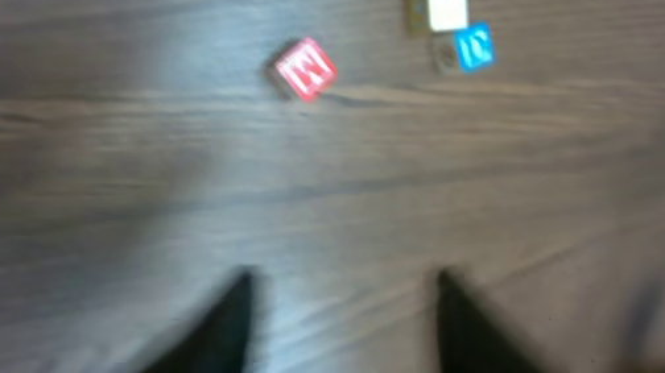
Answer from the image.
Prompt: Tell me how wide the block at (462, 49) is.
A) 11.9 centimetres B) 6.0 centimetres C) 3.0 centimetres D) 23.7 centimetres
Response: C

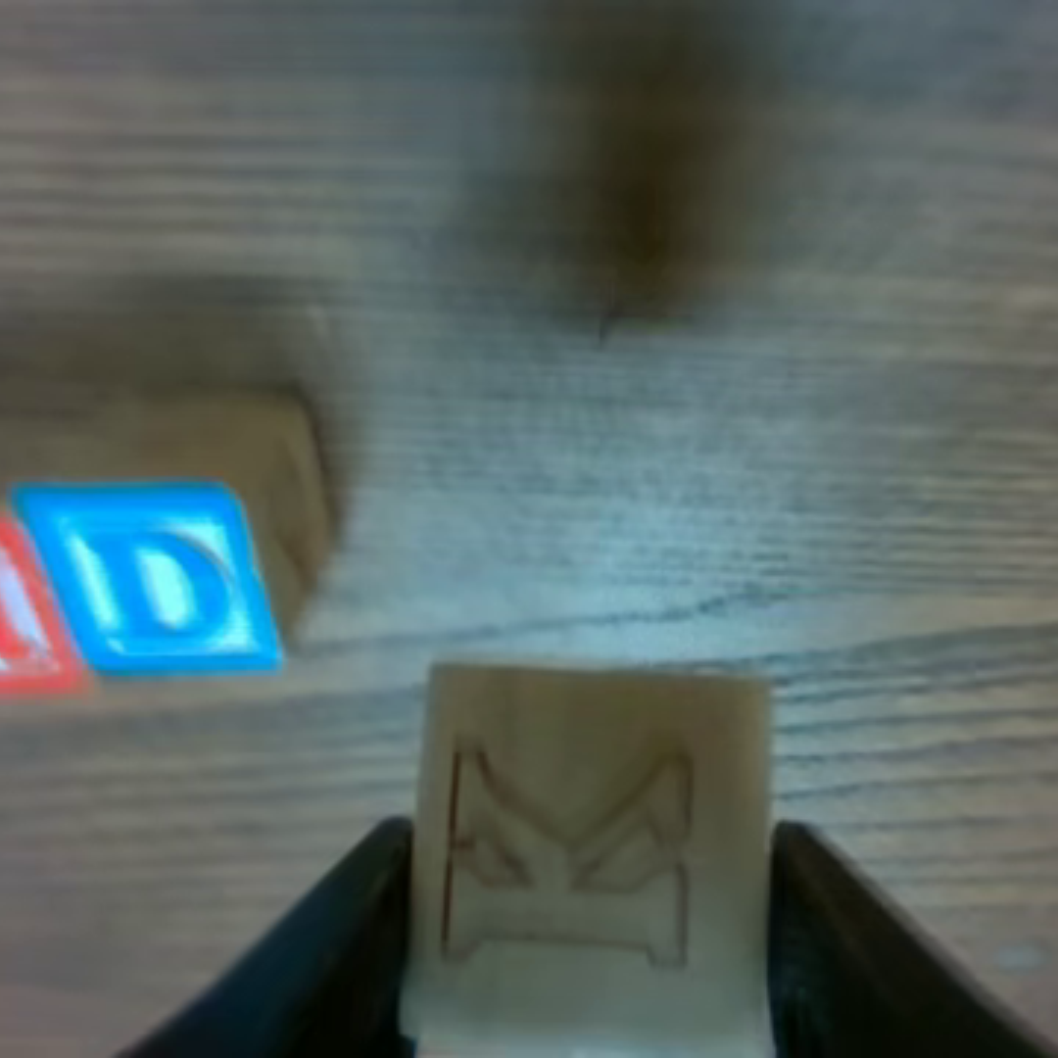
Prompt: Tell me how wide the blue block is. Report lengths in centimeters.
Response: 2.9 centimetres

